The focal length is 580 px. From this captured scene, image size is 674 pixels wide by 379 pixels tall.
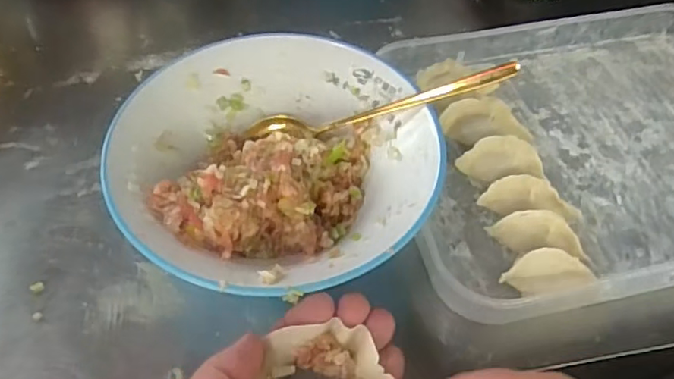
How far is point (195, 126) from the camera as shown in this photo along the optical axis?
395mm

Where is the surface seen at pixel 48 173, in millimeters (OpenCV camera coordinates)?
(-204, -12, 413)

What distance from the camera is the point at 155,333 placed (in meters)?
0.35

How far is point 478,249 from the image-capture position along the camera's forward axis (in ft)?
1.25

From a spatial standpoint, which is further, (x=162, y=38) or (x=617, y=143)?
(x=162, y=38)

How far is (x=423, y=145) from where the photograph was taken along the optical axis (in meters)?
0.36

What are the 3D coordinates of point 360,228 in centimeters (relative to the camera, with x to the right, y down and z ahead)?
(1.4, 2.3, 34.8)

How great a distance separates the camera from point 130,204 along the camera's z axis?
12.86 inches

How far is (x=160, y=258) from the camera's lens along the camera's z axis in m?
0.29

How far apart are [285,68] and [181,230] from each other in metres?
0.14

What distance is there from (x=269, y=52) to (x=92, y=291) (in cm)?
19.6

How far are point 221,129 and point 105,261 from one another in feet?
0.38

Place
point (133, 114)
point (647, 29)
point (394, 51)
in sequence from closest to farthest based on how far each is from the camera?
point (133, 114)
point (394, 51)
point (647, 29)

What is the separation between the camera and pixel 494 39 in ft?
1.56

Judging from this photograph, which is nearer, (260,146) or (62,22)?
(260,146)

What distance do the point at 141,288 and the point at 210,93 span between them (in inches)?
5.43

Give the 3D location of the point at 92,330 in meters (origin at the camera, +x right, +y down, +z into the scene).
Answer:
(-0.145, 0.083, 0.346)

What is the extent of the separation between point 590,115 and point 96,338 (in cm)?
38.7

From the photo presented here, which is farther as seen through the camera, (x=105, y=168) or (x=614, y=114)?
(x=614, y=114)

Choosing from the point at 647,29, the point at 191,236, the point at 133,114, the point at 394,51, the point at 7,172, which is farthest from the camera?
the point at 647,29

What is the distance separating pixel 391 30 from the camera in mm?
534

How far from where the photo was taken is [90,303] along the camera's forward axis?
0.36m

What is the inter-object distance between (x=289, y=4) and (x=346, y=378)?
0.54 metres
